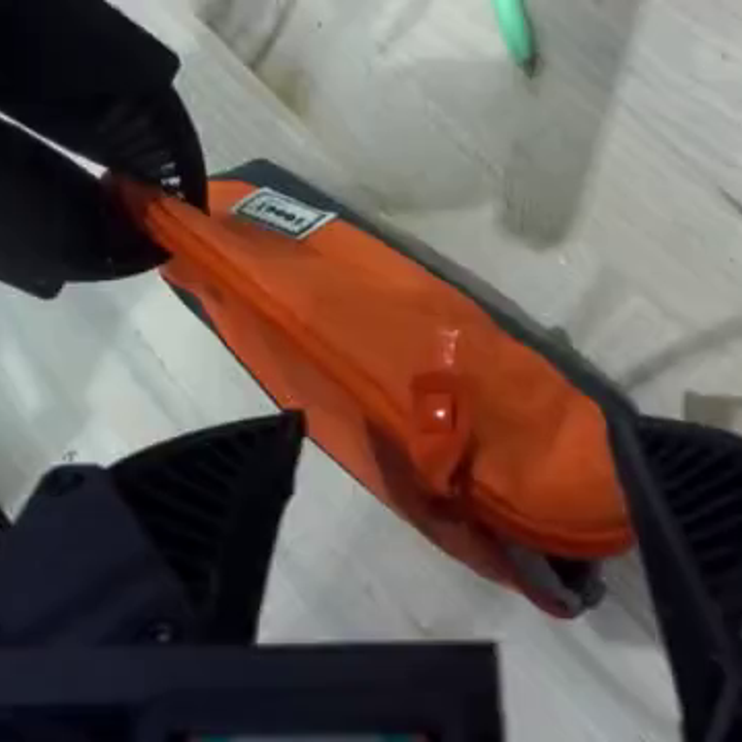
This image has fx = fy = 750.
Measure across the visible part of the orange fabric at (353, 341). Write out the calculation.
Actual size: about 18.1 cm
Edge pixels: (171, 197), (617, 551)
Size in the image = sqrt((617 - 171)^2 + (551 - 197)^2) = 569 px
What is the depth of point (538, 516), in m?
0.21
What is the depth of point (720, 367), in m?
0.27
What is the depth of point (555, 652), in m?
0.30
